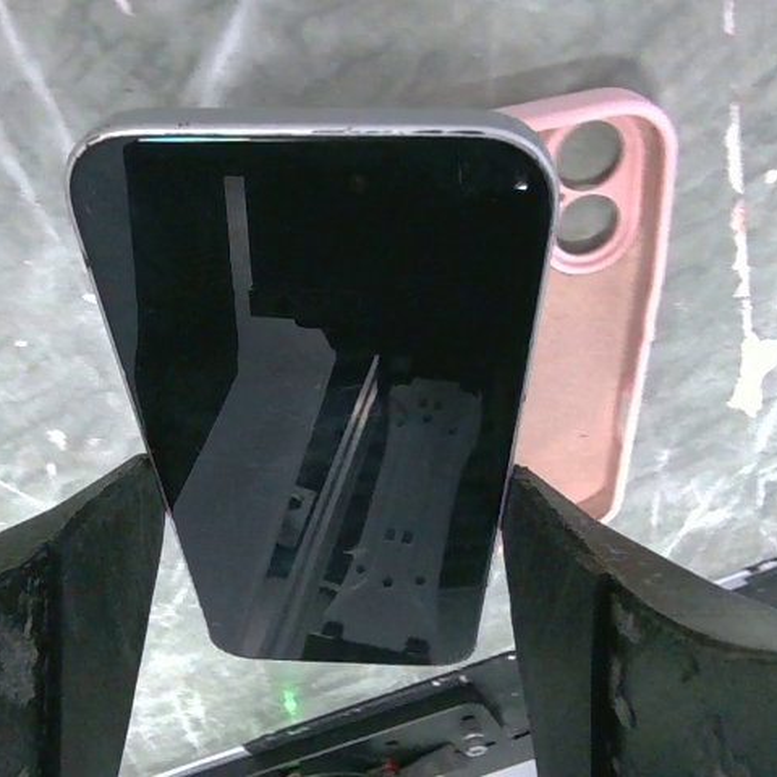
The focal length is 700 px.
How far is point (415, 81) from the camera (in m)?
0.146
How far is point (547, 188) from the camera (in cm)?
9.5
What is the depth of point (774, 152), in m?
0.170
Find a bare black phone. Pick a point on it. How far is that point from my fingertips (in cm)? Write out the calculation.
Where the fingertips would meet: at (338, 475), depth ≈ 14.9 cm
Bare black phone: at (331, 374), depth ≈ 11.9 cm
Forward = object depth - fingertip depth = 11.9 - 14.9 = -3.0 cm
Right of the fingertips ≈ 0.0 cm
Down from the fingertips ≈ -2.1 cm
Total distance = √(forward² + right² + down²) = √((-3.0)² + 0.0² + (-2.1)²) = 3.7 cm
